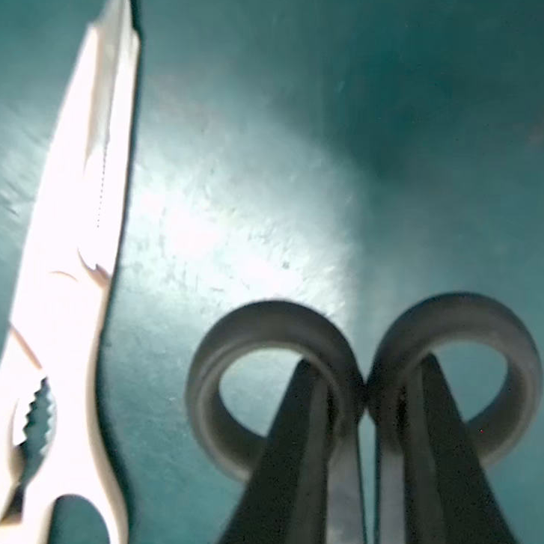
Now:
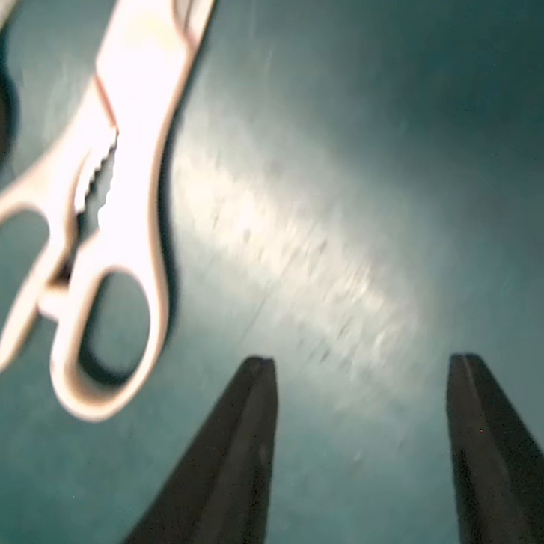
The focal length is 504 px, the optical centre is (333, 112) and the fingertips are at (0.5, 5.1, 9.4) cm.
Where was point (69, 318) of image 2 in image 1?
out of view
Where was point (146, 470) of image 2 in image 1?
out of view
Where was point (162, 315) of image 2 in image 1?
[120, 529]
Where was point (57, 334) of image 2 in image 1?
out of view
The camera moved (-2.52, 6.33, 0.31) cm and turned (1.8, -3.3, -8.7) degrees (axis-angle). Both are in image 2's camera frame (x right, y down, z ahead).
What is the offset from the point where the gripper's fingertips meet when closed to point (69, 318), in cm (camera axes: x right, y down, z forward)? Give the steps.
In image 1: out of view, so can't triangulate
Estimated depth: about 17.2 cm
Right of the camera: about -9.0 cm
Down from the camera: about 6.6 cm
From the fingertips = (right, down, depth) - fingertips = (-9.0, 6.6, 17.2) - (0.5, 5.1, 9.4) = (-9.5, 1.5, 7.8) cm
Between the fingers? no
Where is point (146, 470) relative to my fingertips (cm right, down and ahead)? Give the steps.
In image 1: out of view, so can't triangulate
Estimated depth: about 18.3 cm
Right of the camera: about -6.8 cm
Down from the camera: about 12.2 cm
From the fingertips = (right, down, depth) - fingertips = (-6.8, 12.2, 18.3) - (0.5, 5.1, 9.4) = (-7.3, 7.1, 8.9) cm
Between the fingers? no
